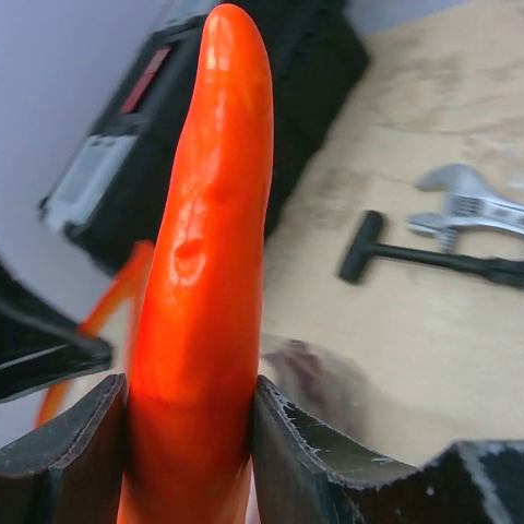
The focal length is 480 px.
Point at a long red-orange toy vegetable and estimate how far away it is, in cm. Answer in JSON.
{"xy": [195, 355], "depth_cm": 11.2}
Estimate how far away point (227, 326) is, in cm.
11.4
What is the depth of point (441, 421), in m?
0.344
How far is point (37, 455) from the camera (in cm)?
7.8
